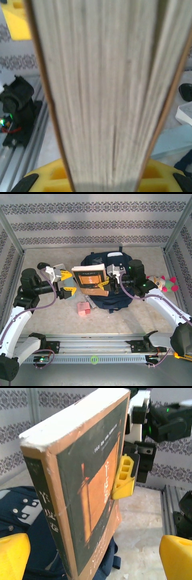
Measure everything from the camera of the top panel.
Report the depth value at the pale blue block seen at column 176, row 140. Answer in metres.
0.399 m.
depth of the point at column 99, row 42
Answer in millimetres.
45 mm.
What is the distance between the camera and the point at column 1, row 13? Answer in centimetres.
61.9 cm.
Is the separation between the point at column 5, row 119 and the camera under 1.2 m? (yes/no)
Yes.
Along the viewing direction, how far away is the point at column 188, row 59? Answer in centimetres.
75.3 cm.
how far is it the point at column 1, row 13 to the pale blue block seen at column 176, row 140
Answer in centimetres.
75.3 cm.
